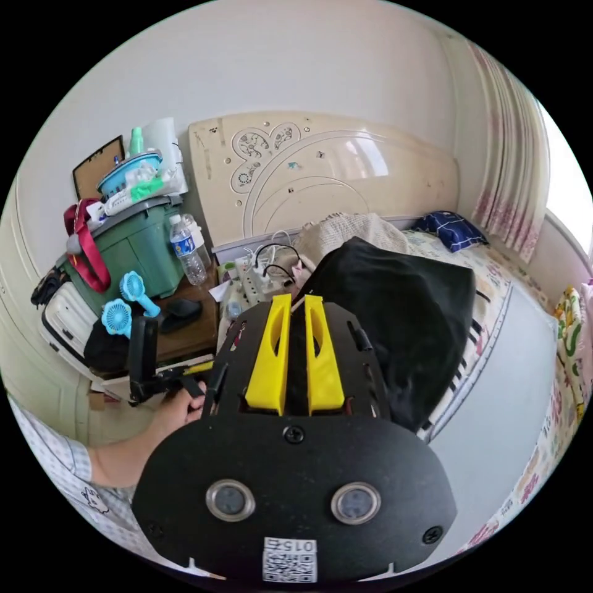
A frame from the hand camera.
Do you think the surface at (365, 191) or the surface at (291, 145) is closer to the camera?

the surface at (291, 145)

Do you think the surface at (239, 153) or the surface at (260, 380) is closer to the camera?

the surface at (260, 380)

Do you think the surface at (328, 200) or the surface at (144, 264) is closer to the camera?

the surface at (144, 264)

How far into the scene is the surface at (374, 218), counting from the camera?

666 millimetres

